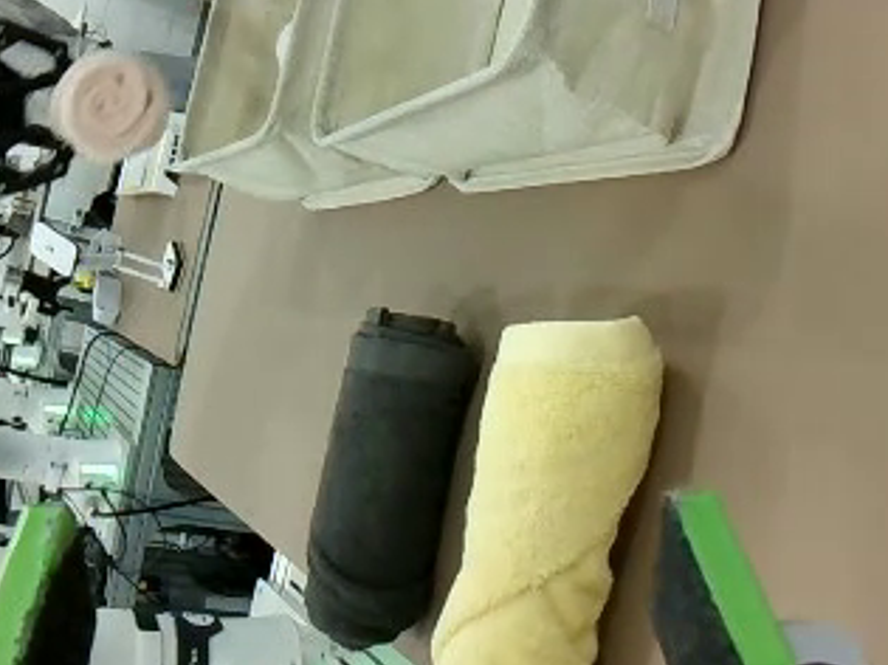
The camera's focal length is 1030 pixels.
width of the grey towel at (x=384, y=477) in scene (cm) = 8.0
the grey towel at (x=384, y=477) overall length (cm) = 21.3
camera-nearest of the grey towel at (x=384, y=477) and the yellow towel at (x=542, y=533) = yellow towel
